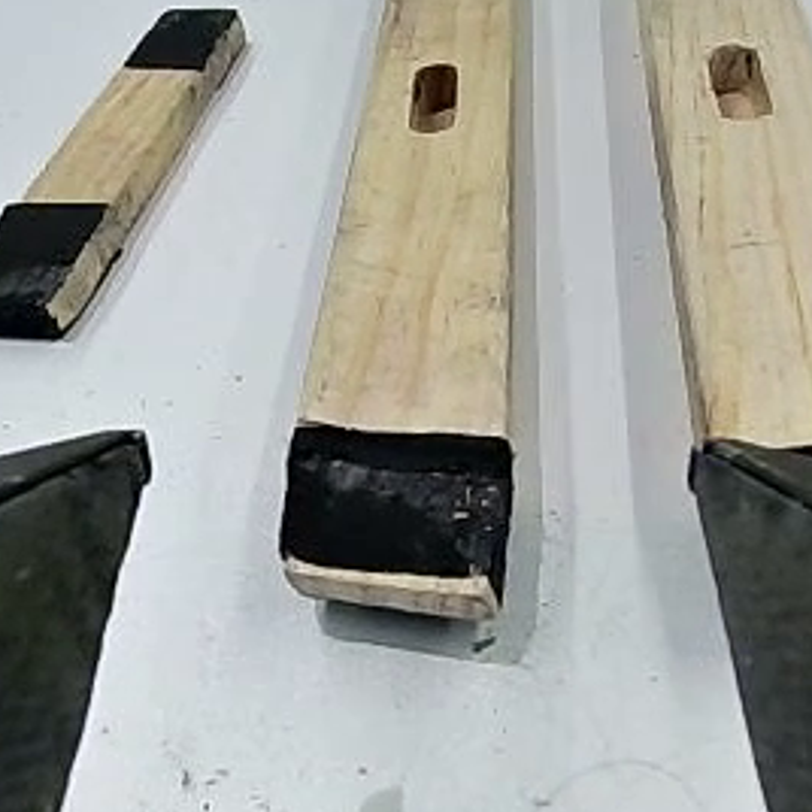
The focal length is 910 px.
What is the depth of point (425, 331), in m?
0.161
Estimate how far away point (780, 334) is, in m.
0.153
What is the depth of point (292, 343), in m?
0.191
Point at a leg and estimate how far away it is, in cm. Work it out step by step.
Position in the image: (416, 222)
Opposite edges: (327, 267), (514, 283)
Apparent size = sqrt((514 - 327)**2 + (283 - 267)**2) = 188 px
Actual size ~ 3.6 cm
Depth = focal length * actual size / apparent size = 910 * 3.6 / 188 = 17.4 cm
